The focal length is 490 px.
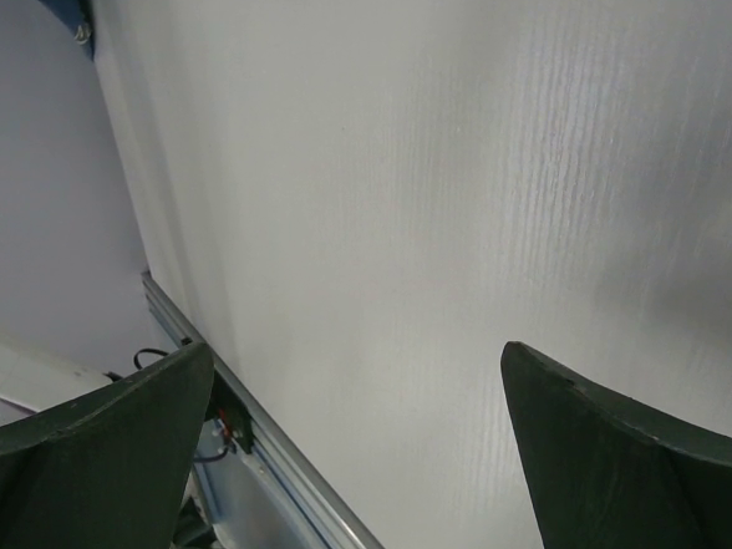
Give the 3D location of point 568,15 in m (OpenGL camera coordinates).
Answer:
(0.057, 0.073, -0.137)

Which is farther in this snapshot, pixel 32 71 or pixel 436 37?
pixel 32 71

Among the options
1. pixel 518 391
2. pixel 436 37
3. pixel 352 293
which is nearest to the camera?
pixel 518 391

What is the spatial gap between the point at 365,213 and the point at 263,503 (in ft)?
1.694

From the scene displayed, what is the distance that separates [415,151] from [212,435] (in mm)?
635

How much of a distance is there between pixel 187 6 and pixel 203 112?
71 millimetres

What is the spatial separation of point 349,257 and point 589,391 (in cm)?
17.8

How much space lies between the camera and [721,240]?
0.402 ft

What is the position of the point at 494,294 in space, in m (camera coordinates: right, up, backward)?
(0.050, -0.008, -0.191)

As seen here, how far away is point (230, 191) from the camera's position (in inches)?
14.83

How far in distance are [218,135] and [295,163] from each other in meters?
0.112

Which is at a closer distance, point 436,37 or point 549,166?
point 549,166

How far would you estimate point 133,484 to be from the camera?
9.7cm

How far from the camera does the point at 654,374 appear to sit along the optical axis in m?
0.147

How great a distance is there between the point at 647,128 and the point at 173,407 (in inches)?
5.56

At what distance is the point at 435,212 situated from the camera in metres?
0.203

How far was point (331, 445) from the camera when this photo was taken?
0.377 metres

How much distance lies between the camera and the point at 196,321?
607 millimetres

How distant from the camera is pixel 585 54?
0.136 m

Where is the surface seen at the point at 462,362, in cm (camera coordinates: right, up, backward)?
(4.3, -4.0, -21.9)

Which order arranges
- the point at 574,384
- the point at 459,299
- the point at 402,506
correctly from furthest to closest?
1. the point at 402,506
2. the point at 459,299
3. the point at 574,384

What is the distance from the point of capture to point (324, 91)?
0.239 metres

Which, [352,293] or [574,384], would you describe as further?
[352,293]
